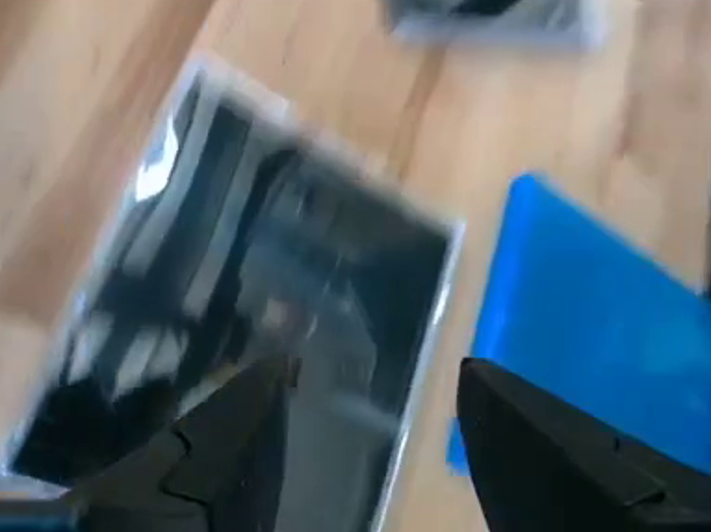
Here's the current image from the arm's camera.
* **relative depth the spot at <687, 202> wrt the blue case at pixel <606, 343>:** 8 cm.
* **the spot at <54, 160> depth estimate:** 19 cm.
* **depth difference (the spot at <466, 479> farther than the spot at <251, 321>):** 4 cm.
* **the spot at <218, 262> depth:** 21 cm.
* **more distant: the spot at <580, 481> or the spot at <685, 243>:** The spot at <685, 243>.
